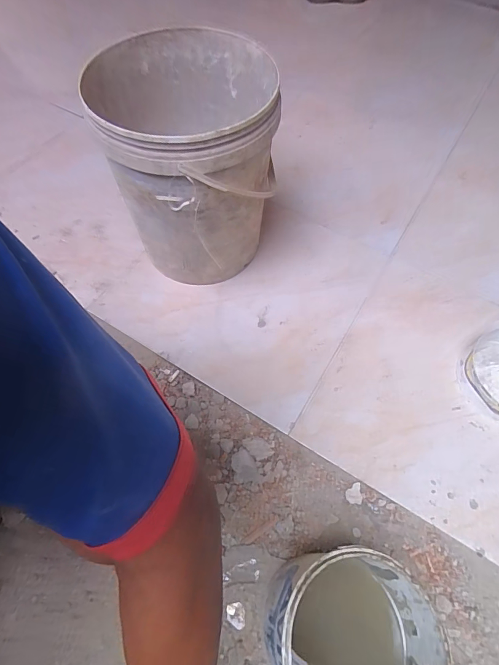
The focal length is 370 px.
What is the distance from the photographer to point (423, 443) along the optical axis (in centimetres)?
65.8

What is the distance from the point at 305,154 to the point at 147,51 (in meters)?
0.489

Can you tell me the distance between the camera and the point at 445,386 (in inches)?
27.90

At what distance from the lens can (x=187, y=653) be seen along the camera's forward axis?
226 mm

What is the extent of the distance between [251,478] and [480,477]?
39.3 centimetres

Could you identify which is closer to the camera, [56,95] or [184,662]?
[184,662]

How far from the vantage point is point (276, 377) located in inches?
28.54

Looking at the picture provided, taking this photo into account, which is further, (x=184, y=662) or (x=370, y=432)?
(x=370, y=432)

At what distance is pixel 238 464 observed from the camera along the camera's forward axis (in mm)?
644

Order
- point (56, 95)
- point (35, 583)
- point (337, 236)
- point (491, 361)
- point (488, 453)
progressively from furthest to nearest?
1. point (56, 95)
2. point (337, 236)
3. point (491, 361)
4. point (488, 453)
5. point (35, 583)

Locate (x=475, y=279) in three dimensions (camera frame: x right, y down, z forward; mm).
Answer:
(505, -118, 824)

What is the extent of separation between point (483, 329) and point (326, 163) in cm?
59.4

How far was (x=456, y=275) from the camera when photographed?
2.709ft

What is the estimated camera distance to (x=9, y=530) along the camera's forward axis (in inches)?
22.47

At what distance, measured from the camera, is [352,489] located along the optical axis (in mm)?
627

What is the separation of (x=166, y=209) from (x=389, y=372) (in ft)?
1.677

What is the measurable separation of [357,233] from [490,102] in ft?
2.142

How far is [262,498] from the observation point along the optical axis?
2.032ft

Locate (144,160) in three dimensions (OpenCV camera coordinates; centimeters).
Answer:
(-15.1, -24.6, 52.6)

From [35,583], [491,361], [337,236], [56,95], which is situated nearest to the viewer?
[35,583]

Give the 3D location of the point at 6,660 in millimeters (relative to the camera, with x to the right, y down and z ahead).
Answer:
(-323, 436, 489)

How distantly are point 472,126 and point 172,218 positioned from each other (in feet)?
3.023

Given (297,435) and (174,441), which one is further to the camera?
(297,435)
